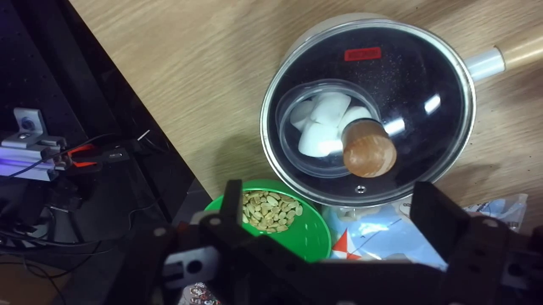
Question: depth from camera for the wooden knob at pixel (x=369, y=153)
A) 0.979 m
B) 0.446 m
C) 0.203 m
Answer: C

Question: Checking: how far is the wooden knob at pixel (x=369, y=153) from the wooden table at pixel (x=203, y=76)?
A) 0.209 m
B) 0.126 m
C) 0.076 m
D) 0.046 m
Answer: A

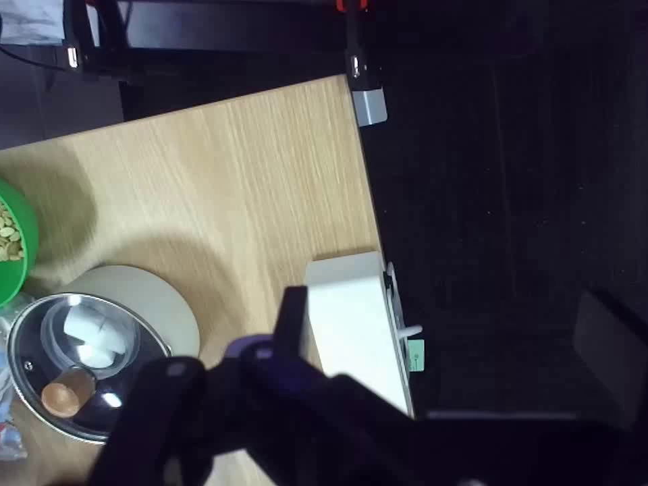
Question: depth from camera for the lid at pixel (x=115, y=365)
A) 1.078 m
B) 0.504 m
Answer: B

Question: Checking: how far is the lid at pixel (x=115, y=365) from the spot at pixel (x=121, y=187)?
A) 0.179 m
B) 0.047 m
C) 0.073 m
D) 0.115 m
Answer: A

